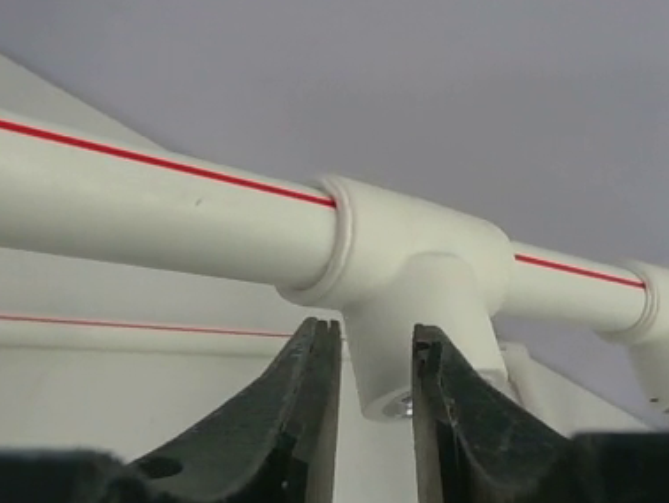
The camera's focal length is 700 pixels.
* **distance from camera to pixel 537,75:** 25.0 inches
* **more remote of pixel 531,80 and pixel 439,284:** pixel 531,80
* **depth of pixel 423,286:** 6.6 inches
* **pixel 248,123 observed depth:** 27.7 inches
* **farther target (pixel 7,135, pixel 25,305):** pixel 25,305
